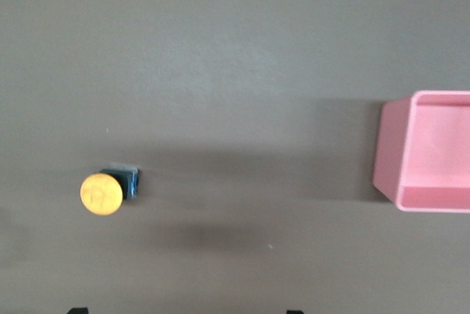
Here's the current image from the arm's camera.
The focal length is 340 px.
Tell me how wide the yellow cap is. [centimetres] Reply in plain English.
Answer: 3.7cm or so.
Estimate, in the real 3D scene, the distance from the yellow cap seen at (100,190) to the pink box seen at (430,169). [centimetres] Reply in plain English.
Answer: Close to 35.2cm.
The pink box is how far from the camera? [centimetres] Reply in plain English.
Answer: Close to 37.0cm.
